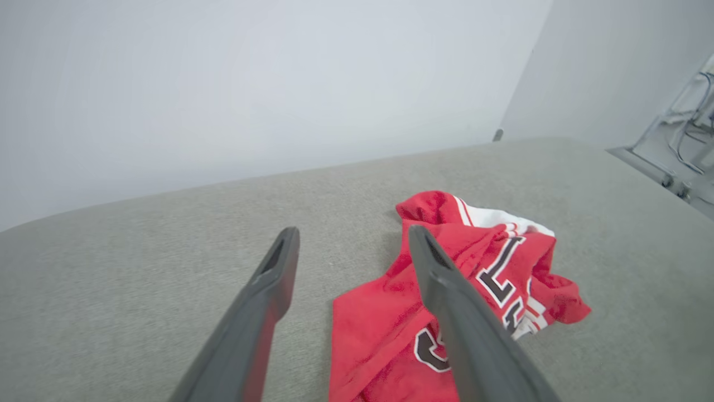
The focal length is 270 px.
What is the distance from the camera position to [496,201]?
373 millimetres

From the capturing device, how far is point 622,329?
0.839ft

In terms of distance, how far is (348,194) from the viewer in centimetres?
37.3

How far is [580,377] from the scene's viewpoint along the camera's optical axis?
0.739ft

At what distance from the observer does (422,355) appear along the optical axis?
0.203 metres

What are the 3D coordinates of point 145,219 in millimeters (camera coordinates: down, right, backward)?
(33, -263, -334)

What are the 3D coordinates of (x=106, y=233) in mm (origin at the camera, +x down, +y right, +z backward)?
(49, -298, -315)

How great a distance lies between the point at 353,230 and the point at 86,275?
0.287 metres

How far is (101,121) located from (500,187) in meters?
0.597

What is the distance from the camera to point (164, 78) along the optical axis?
0.386 metres

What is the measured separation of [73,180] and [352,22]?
517 mm

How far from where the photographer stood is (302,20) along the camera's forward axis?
40.9 centimetres

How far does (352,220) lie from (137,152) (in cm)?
37.7

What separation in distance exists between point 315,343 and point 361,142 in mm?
441

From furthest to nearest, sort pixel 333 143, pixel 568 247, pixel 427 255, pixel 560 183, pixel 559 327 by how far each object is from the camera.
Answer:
pixel 333 143 → pixel 560 183 → pixel 568 247 → pixel 559 327 → pixel 427 255

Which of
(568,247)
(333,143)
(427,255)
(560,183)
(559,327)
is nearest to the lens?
(427,255)

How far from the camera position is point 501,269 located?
0.688 feet

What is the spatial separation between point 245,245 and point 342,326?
0.148 meters

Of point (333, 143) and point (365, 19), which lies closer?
point (365, 19)

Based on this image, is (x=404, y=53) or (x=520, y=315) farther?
(x=404, y=53)

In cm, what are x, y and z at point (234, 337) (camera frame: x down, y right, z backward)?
(3.3, -2.8, -6.2)

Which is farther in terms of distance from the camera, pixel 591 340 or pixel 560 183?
pixel 560 183

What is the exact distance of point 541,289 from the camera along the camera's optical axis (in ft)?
0.722
